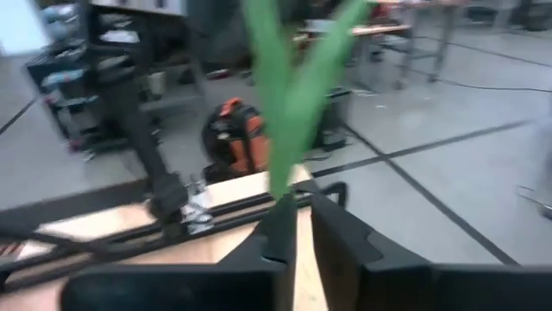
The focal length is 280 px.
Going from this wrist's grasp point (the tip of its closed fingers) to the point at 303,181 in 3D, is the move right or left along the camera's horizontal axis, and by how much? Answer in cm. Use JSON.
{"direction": "right", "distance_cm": 6.2}

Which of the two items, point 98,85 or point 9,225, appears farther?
point 9,225

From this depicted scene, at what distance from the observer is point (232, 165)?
189.8 centimetres

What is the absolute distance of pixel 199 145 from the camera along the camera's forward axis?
2.66m

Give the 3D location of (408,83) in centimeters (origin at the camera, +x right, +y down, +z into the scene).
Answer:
(180.3, -101.9, 383.0)

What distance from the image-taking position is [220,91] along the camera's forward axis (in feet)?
12.53

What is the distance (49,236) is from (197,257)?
0.29m

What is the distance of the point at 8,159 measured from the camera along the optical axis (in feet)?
8.36

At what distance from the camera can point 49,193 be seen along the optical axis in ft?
6.97

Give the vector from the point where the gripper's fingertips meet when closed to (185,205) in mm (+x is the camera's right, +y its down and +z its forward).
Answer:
(-223, 91, 530)

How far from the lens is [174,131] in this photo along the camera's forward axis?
2.91 metres

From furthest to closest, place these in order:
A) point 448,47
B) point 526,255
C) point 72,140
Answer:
point 448,47
point 72,140
point 526,255

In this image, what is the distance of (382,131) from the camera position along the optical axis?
2811 mm

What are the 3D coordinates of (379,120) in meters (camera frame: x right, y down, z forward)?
(1.100, -0.400, 3.020)

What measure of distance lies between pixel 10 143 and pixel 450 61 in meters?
5.92

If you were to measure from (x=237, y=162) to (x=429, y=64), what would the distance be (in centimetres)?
376.7

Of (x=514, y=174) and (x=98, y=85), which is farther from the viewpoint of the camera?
(x=514, y=174)

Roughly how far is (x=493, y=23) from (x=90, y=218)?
705.6 centimetres

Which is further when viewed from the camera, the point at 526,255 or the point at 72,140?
the point at 72,140

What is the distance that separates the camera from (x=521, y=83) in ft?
12.03

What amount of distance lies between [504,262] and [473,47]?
4929mm

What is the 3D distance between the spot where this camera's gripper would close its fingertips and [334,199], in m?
0.67

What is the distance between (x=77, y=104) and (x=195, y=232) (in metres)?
2.25

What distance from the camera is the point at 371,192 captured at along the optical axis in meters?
2.09

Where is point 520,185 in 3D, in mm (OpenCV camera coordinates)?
(1823, 208, 2075)

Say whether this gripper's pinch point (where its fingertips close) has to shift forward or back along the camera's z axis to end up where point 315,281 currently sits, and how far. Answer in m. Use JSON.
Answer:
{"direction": "forward", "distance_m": 0.455}

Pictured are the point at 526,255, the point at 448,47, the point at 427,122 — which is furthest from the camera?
the point at 448,47
